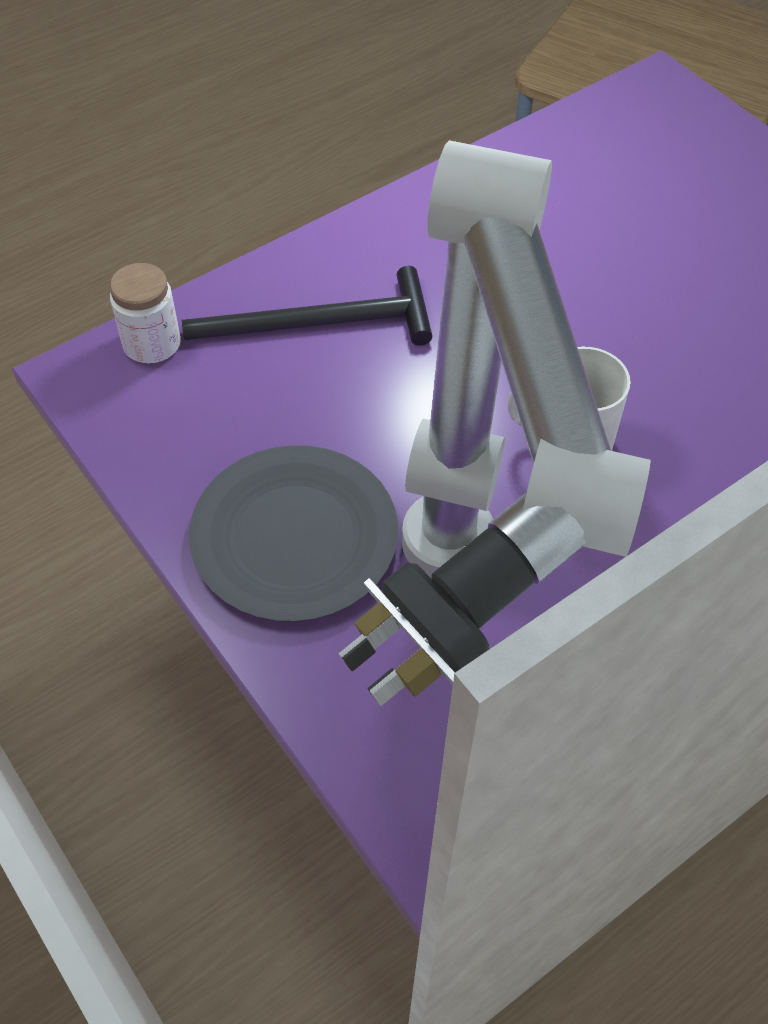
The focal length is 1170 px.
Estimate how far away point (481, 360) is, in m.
1.011
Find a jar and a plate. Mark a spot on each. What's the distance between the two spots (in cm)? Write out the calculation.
Jar: at (144, 313), depth ≈ 133.7 cm
Plate: at (293, 532), depth ≈ 127.4 cm
Offset across the image ≈ 30.3 cm
Depth offset = 133.7 - 127.4 = 6.3 cm
Distance = √(offset across the image² + depth offset²) = √(30.3² + 6.3²) = 30.9 cm
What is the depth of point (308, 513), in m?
1.288
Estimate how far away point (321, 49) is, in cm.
287.2
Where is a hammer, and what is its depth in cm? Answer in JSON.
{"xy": [325, 314], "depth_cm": 142.8}
